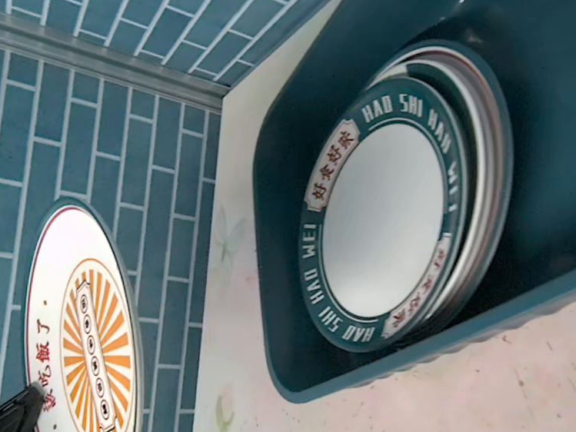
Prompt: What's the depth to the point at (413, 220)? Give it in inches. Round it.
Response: It's roughly 13 in from the lens.

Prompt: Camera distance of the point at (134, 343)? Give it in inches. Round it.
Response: The depth is 10 in.

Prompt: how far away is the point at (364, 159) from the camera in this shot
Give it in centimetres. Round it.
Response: 40 cm.

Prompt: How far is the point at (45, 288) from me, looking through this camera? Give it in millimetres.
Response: Somewhere near 345 mm.

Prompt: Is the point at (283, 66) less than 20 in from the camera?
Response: No

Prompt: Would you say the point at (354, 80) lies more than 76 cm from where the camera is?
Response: No

